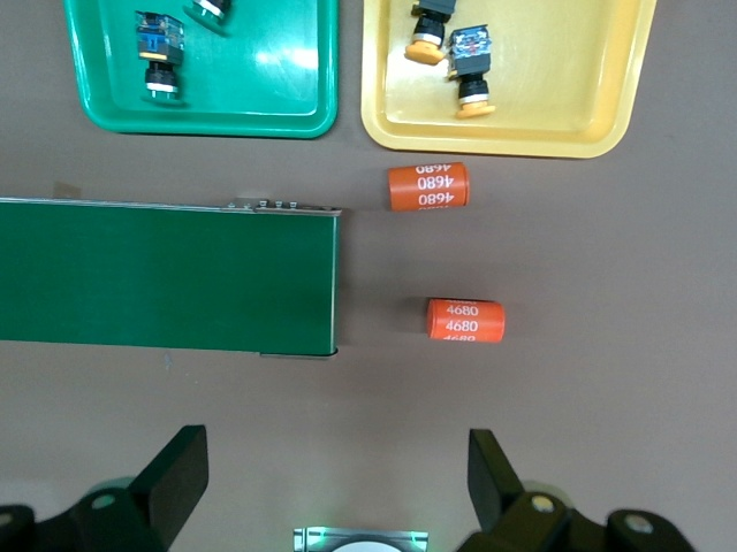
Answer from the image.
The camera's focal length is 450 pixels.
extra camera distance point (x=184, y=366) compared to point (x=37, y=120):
9 cm
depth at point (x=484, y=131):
46 cm
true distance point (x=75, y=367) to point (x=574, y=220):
63 cm
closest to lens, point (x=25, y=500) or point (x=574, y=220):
Point (x=574, y=220)
